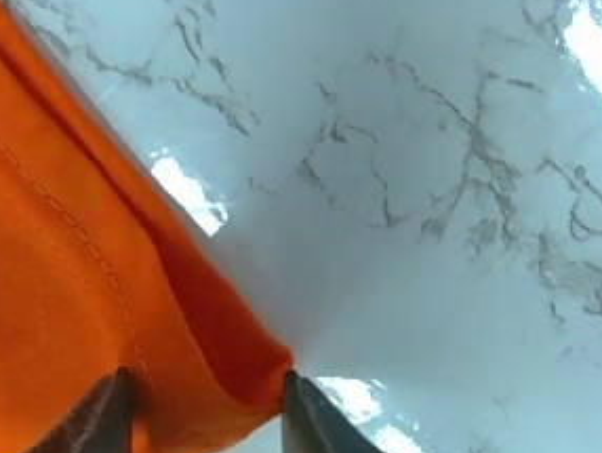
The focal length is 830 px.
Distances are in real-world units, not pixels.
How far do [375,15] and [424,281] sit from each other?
0.152 feet

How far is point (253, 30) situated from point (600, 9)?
0.054 meters

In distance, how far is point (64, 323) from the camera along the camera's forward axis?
16.0cm

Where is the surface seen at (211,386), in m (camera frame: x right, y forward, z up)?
(-0.017, 0.156, -0.031)

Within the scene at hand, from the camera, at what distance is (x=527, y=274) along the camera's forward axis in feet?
0.478

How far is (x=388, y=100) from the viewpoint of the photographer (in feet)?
0.460

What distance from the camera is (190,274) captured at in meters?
0.154

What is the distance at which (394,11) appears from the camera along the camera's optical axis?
0.445 ft

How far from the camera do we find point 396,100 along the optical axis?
0.140 meters

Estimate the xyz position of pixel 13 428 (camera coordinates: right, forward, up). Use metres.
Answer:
(-0.062, 0.169, -0.043)

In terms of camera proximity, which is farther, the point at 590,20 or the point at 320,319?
the point at 320,319

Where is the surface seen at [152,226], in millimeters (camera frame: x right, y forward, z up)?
(-28, 152, 0)

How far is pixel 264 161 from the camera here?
0.147 m

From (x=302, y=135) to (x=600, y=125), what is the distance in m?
0.048

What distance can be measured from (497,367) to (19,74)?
0.102 metres

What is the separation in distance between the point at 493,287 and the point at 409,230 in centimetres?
1.8

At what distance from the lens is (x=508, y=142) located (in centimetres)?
13.9

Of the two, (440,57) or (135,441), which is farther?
(135,441)

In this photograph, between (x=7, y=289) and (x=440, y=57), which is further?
(x=7, y=289)

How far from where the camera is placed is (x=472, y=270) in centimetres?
14.7

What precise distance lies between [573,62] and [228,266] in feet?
0.222
